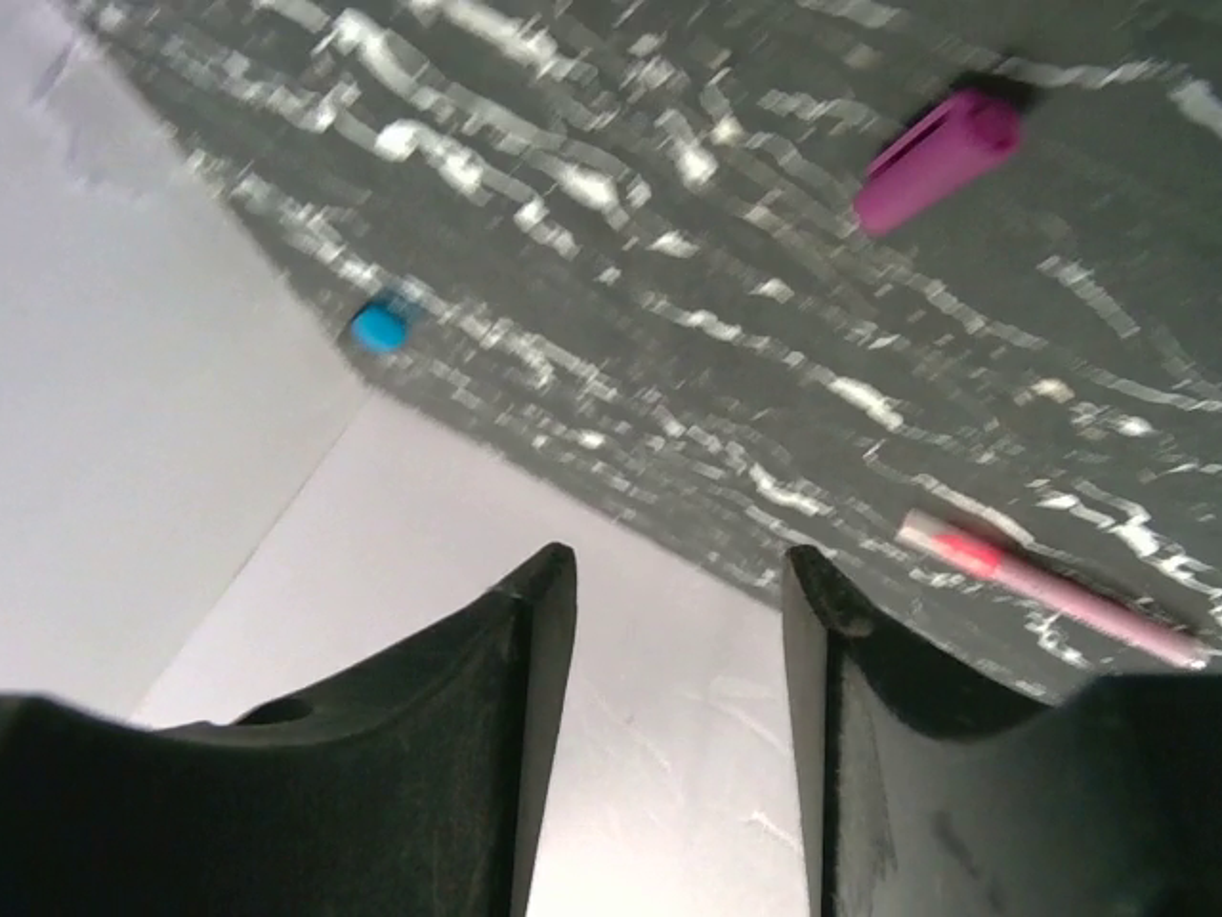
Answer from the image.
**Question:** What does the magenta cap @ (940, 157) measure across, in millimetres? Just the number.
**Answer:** 16

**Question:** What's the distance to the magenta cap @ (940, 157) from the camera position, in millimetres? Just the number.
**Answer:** 156

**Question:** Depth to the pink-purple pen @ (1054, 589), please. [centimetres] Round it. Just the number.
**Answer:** 31

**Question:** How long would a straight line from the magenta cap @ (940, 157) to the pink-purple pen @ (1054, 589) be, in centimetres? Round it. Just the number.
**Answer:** 21

